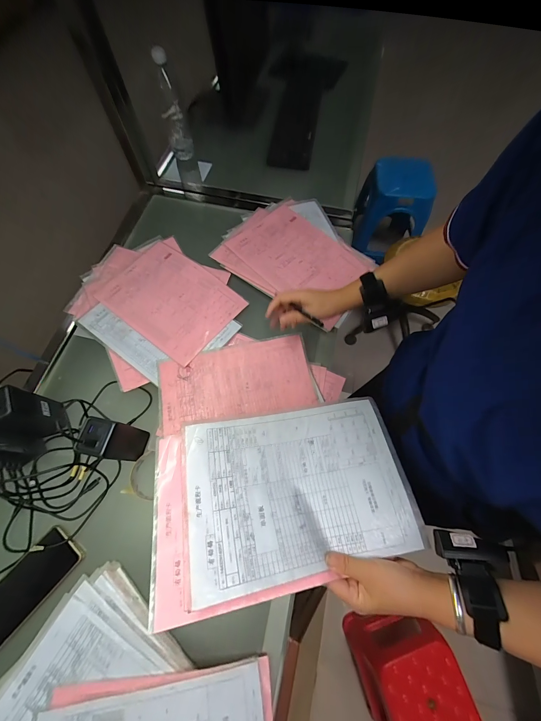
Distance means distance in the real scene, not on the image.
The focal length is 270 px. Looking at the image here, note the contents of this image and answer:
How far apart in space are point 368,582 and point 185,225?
0.87 meters

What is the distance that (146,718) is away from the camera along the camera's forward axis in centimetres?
37.3

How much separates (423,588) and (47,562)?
2.223ft

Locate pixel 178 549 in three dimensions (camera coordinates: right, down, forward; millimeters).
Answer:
(-113, 231, 337)

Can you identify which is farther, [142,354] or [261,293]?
[261,293]

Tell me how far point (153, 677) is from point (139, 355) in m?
0.51

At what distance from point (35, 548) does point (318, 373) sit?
0.57 metres

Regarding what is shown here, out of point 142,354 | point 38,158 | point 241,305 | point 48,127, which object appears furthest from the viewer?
point 38,158

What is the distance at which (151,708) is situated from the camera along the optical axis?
0.38m

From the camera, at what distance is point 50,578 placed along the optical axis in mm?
539

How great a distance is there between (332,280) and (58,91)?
753 mm

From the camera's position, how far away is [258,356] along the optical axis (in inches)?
22.72

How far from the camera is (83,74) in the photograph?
55.8 centimetres

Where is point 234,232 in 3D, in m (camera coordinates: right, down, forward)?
(-0.095, -0.335, 0.721)

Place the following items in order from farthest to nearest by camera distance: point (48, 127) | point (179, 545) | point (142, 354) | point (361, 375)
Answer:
point (361, 375)
point (48, 127)
point (142, 354)
point (179, 545)

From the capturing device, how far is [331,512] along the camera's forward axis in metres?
0.38

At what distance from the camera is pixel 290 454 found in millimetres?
422

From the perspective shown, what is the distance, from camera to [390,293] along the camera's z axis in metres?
0.45

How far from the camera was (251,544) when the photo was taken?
0.34 m

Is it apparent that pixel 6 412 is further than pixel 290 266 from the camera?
No

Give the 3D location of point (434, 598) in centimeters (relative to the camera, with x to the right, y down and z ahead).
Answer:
(18.5, 26.8, 30.9)

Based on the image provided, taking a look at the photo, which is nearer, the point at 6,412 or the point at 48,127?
the point at 6,412

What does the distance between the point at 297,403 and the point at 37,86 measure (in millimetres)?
923
